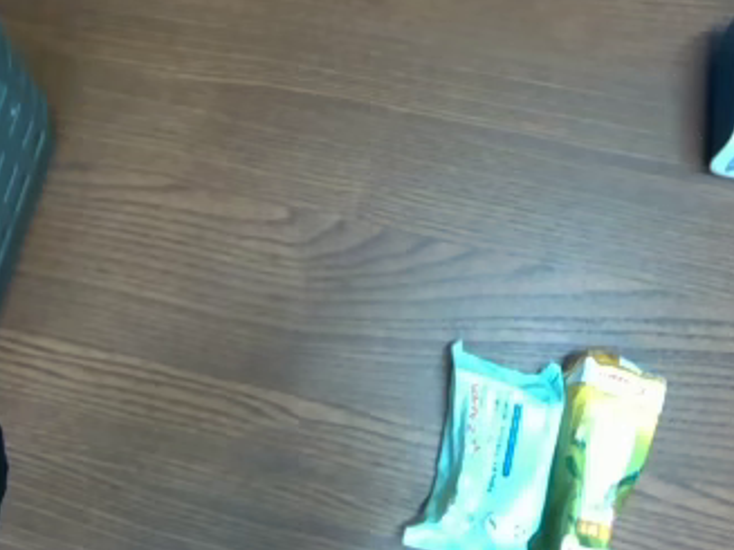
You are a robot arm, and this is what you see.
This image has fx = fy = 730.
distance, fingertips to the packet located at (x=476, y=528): 379 mm
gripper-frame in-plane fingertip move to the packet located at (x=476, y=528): right 61 mm, down 298 mm
